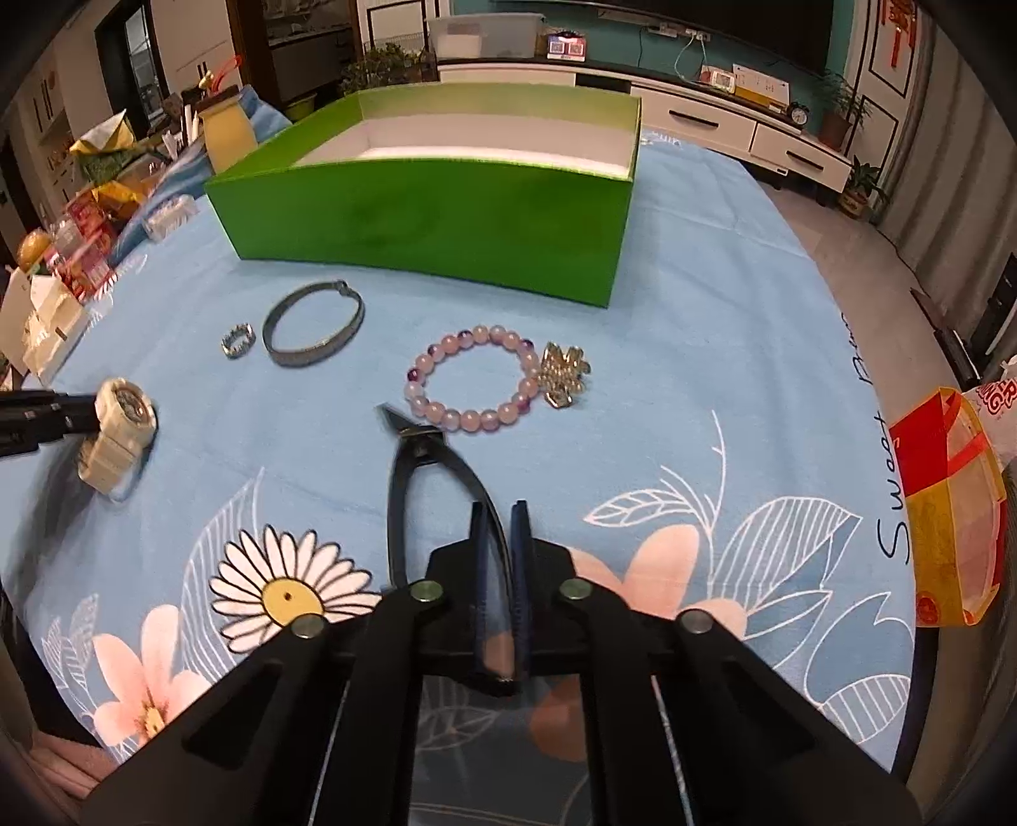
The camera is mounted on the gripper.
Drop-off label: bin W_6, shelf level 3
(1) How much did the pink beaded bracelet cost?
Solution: The photo can't show what the bracelet cost.
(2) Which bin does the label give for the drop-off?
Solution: The label gives bin W_6.
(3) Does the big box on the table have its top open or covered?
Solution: Its top is open.
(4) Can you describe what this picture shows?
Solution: A black gripper reaches over a table with a blue floral cloth, where a few pieces of jewelry and a pale watch lie in front of a green box, with a living room behind.
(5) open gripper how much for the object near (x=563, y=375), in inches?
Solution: Approximately 0.7 in
